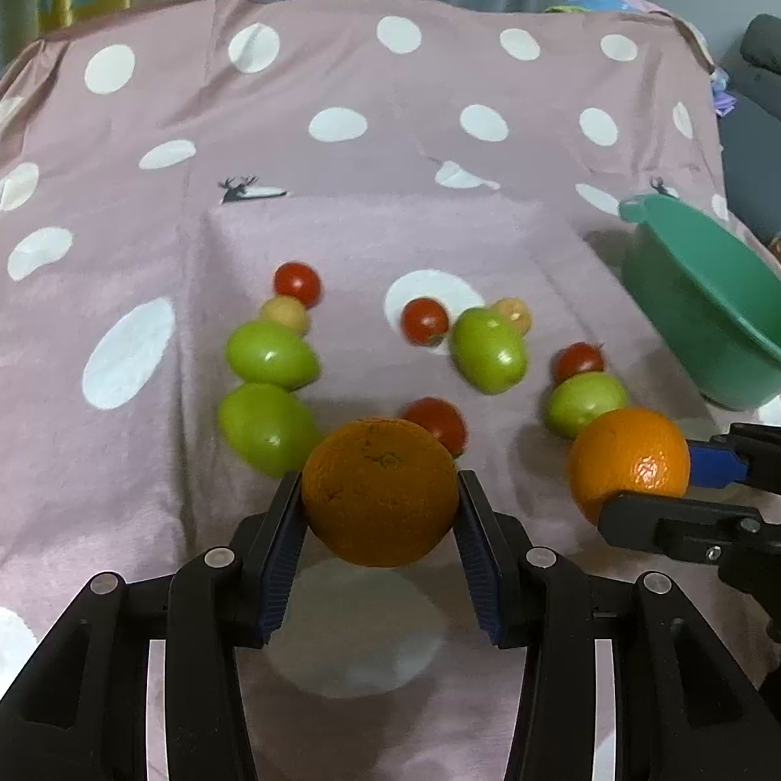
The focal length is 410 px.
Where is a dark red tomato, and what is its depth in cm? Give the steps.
Position in the image: (434, 415)
Edges: (414, 402), (466, 440)
Size in the image = √((466 − 414)² + (440 − 402)²) = 64 px
Physical size ≈ 2.9 cm
Depth = focal length × physical size ÷ size in the image = 410 × 2.9 ÷ 64 = 18.6 cm
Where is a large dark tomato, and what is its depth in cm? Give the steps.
Position in the image: (423, 320)
Edges: (401, 321), (449, 321)
Size in the image = 449 − 401 = 48 px
Physical size ≈ 2.7 cm
Depth = focal length × physical size ÷ size in the image = 410 × 2.7 ÷ 48 = 23.1 cm
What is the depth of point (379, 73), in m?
0.421
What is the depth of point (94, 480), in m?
0.146
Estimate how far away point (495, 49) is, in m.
0.445
